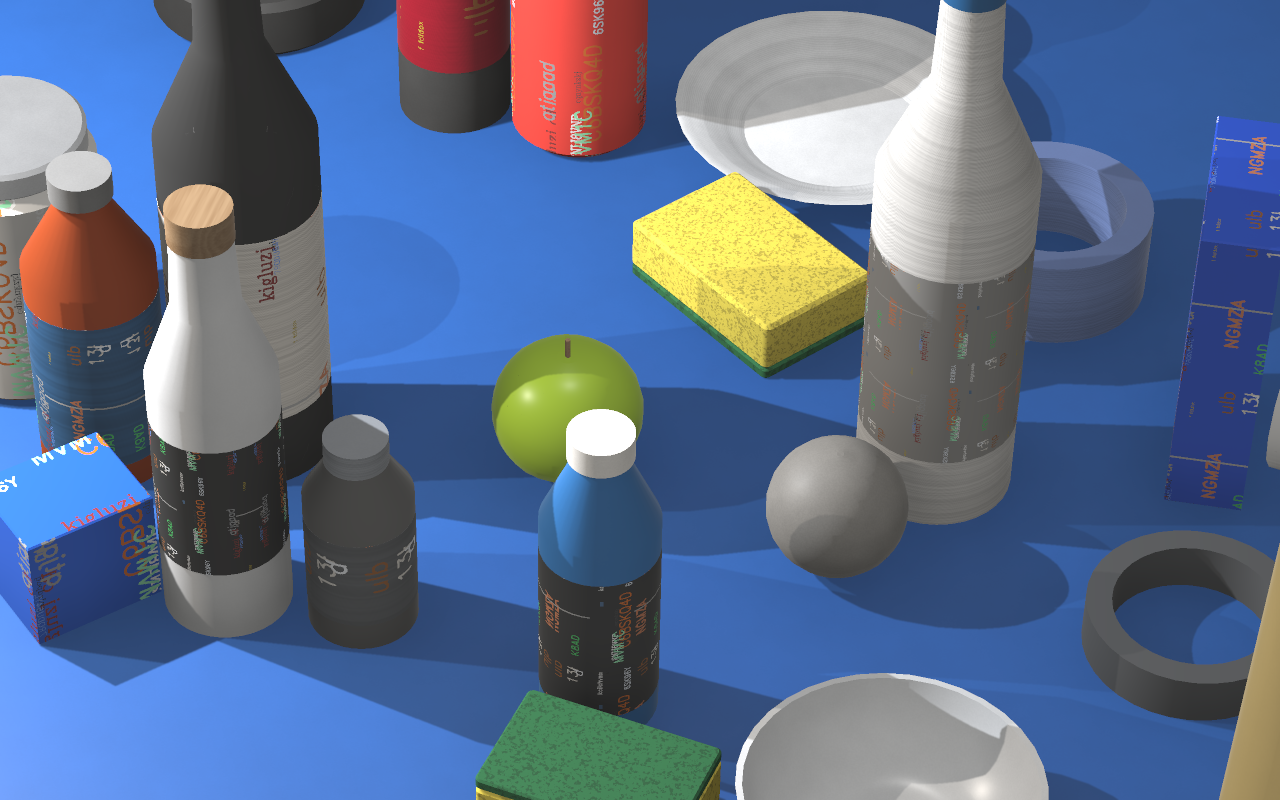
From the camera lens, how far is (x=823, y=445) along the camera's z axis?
1.789 meters

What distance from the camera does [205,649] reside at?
1.776m

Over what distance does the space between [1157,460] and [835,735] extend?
263 mm

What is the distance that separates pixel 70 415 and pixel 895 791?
17.01 inches

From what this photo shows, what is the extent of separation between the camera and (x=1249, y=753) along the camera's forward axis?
136.1 centimetres

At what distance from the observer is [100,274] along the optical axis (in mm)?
1774

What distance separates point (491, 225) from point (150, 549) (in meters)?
0.315

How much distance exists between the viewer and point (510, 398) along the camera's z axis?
182.9 centimetres

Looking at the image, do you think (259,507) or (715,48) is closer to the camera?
(259,507)

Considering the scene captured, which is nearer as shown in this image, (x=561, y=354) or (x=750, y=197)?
(x=561, y=354)

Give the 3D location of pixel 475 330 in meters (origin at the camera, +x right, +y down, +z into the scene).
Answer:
(-0.083, -0.035, 1.947)

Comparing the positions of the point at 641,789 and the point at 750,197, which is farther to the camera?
the point at 750,197

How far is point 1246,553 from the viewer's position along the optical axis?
70.81 inches

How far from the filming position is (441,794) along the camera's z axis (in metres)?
1.711

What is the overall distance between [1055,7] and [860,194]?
0.221 metres

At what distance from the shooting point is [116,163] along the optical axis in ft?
6.706

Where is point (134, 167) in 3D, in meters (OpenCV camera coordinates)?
(-0.267, -0.123, 2.042)
